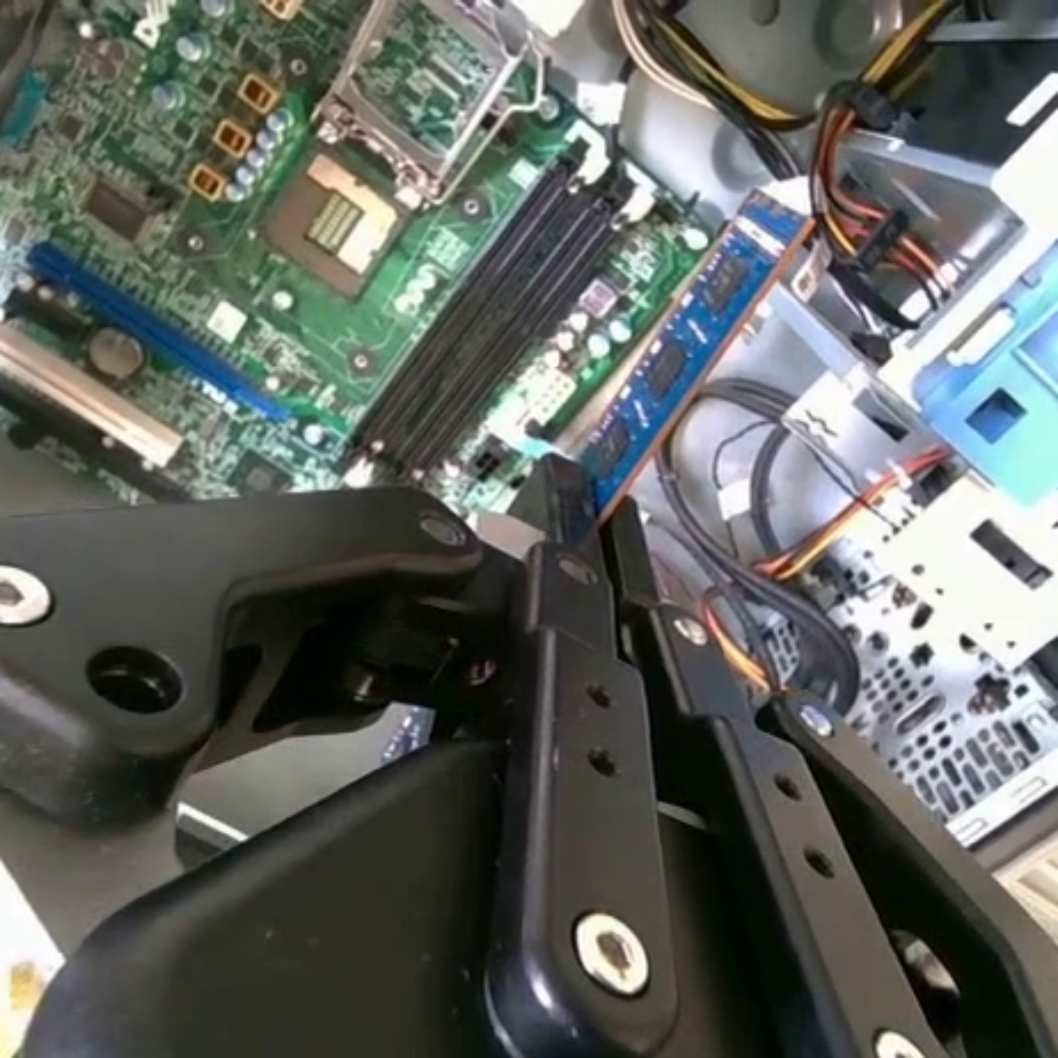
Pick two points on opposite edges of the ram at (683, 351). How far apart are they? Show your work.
True size: about 5.3 cm
Edges: (596, 482), (783, 205)
Apparent size = sqrt((783 - 596)^2 + (482 - 205)^2) = 334 px
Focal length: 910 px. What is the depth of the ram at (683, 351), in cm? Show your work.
Distance from the camera = focal length * true size / apparent size = 910 * 5.3 / 334 = 14.4 cm
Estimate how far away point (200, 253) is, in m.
0.34
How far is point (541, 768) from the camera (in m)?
0.08
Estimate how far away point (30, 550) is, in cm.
7.5
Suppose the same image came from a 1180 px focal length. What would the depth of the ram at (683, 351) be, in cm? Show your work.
Distance from the camera = focal length * true size / apparent size = 1180 * 5.3 / 334 = 18.7 cm
